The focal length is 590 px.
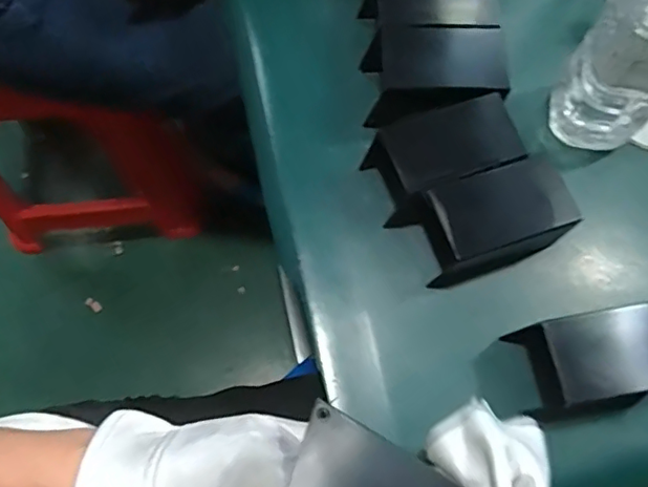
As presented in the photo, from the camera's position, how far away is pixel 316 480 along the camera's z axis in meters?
0.300

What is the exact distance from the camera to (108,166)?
3.917ft

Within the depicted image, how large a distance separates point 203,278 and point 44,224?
311 mm

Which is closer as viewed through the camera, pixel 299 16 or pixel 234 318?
pixel 299 16

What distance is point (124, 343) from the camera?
1169 mm

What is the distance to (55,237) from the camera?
3.861 feet

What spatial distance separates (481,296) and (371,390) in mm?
107

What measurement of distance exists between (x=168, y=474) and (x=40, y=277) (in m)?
1.005

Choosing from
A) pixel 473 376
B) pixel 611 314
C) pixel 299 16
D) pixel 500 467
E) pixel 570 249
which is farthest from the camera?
pixel 299 16

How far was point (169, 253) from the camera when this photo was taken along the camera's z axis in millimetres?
1206

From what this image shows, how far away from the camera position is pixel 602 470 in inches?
16.26

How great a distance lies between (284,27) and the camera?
525mm

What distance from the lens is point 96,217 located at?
1.083 meters

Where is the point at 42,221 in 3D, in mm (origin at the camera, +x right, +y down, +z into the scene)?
(-516, -39, 1086)

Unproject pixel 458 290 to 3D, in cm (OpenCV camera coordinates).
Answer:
(10.1, 3.5, 44.2)

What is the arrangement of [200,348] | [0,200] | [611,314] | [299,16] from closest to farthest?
[611,314] < [299,16] < [0,200] < [200,348]

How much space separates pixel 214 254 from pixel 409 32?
0.809 metres

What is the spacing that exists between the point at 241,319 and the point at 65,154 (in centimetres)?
49.7

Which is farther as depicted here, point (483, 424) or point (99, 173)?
point (99, 173)

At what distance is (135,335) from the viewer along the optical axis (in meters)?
1.175

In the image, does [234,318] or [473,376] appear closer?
[473,376]

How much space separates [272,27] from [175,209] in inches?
28.58

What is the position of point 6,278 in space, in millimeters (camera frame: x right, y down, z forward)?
(-631, 70, 1177)
